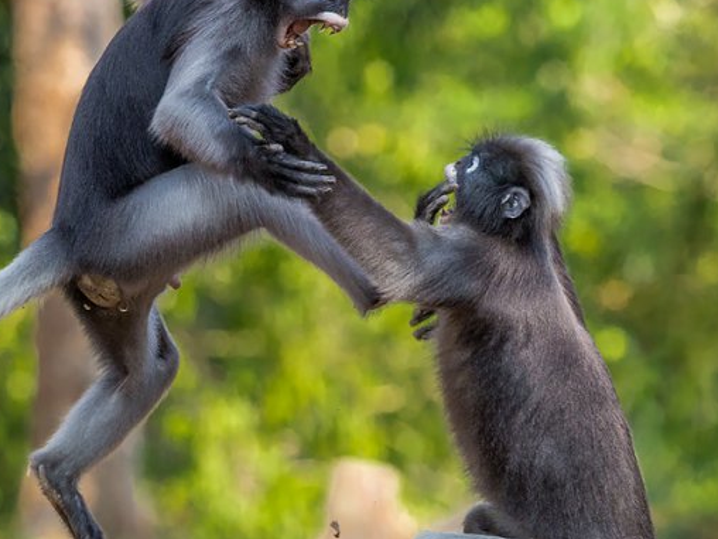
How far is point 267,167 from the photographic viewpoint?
10.1m

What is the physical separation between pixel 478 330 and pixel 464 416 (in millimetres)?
254

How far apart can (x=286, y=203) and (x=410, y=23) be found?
61.4 feet

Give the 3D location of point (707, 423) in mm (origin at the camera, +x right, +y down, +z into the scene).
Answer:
(2867, 1268, 31331)

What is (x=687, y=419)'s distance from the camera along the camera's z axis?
31.4m

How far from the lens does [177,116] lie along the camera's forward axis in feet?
34.2

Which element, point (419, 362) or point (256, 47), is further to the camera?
point (419, 362)

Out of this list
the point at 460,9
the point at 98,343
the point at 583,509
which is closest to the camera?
the point at 583,509

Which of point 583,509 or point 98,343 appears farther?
point 98,343

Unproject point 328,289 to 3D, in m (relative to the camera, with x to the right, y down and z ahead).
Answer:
(-0.25, 0.16, 31.49)

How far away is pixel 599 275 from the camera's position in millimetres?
34435

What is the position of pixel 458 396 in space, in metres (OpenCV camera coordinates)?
(0.27, 0.34, 10.26)

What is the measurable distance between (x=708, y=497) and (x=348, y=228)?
22664 mm

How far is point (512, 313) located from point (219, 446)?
20.7 meters

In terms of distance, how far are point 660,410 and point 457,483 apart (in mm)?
4352

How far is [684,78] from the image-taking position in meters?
40.1

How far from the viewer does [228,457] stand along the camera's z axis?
3106 cm

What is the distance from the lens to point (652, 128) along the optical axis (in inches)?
1417

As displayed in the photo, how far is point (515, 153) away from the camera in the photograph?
10.3 meters

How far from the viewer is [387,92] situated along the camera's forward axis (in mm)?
30666

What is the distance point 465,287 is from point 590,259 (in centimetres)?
2456

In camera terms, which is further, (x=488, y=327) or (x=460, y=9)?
(x=460, y=9)

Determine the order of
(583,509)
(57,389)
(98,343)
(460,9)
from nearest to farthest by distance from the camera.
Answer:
1. (583,509)
2. (98,343)
3. (57,389)
4. (460,9)
